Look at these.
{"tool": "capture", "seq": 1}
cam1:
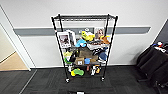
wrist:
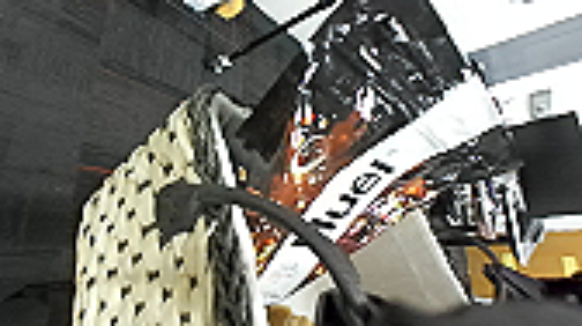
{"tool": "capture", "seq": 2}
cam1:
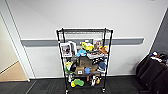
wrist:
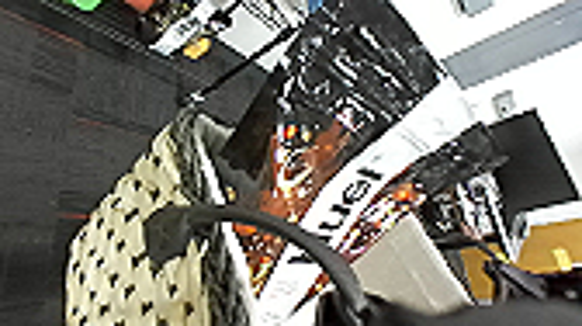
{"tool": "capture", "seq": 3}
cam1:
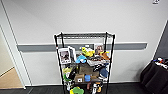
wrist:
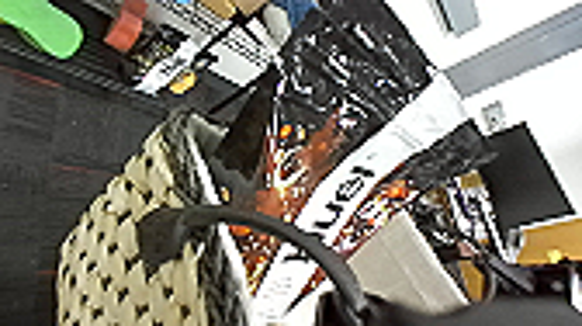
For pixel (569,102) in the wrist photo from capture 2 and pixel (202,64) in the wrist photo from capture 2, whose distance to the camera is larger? pixel (569,102) in the wrist photo from capture 2
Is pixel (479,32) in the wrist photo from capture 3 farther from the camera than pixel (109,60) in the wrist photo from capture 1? yes
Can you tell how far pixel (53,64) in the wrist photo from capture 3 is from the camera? 88.0 centimeters
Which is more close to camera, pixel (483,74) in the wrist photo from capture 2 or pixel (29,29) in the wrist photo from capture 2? pixel (29,29) in the wrist photo from capture 2
